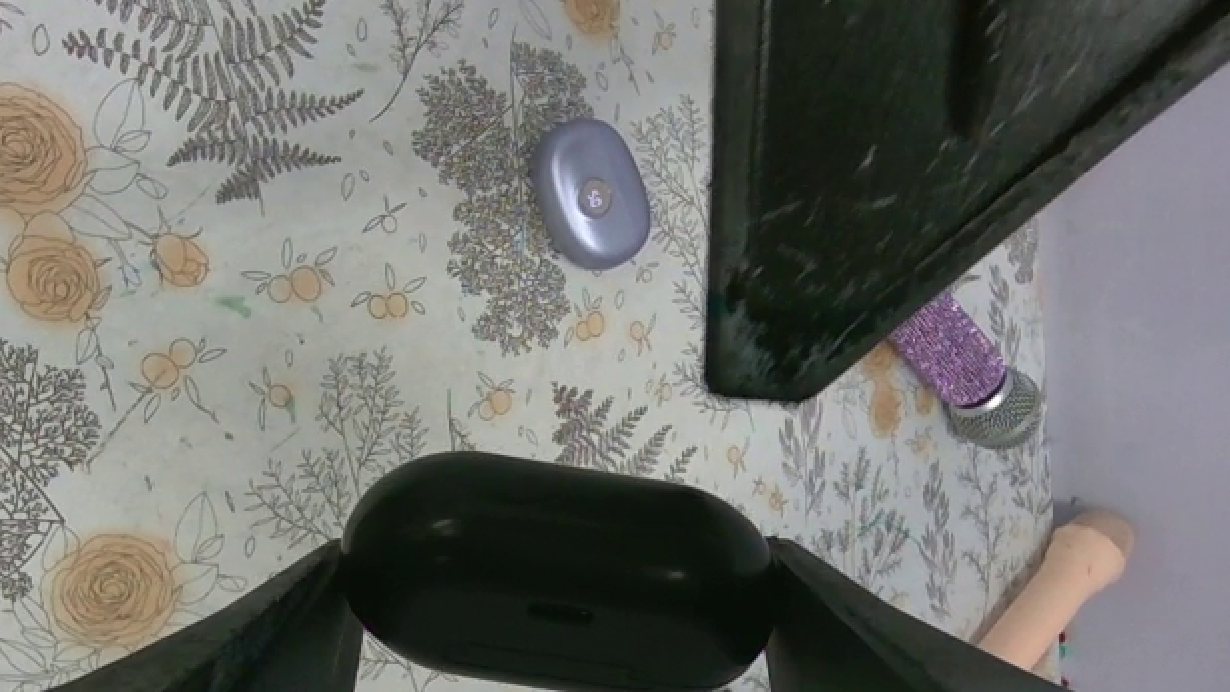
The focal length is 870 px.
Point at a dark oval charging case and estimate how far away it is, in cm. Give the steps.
Pixel: (511, 593)
Opposite edges: (342, 543), (772, 611)
Apparent size = √((772 - 342)² + (611 - 543)²) = 435 px
Real size ≈ 6.3 cm
Depth = focal length × real size / apparent size = 870 × 6.3 / 435 = 12.6 cm
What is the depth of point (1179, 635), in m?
0.60
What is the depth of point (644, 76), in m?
0.40
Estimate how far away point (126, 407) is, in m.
0.29
